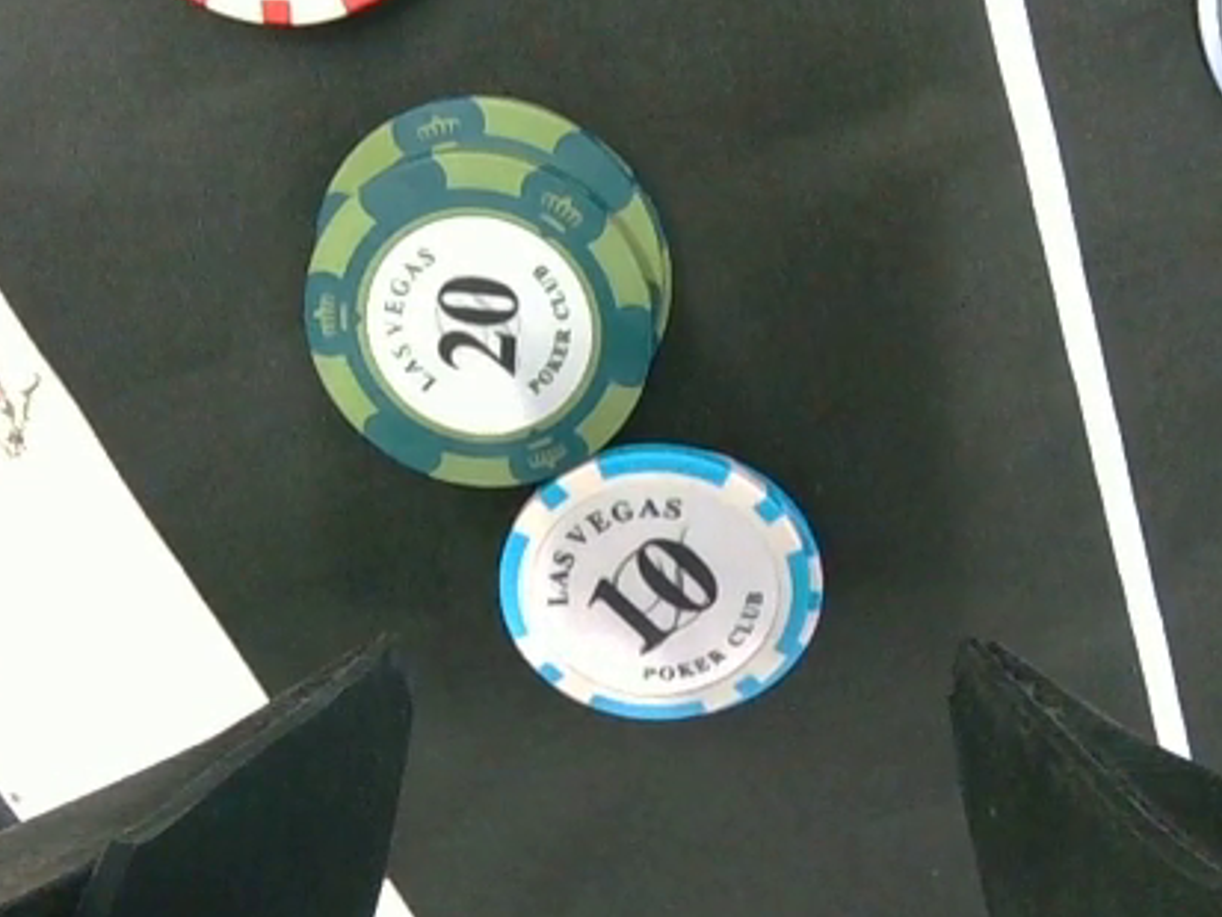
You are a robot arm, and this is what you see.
> How far into the scene is the blue-and-white poker chip near <664, 581>, counting from the camera (millimetres)?
About 152mm from the camera.
> Check whether the width of the blue-and-white poker chip near <664, 581> is under 20mm.
Nope.
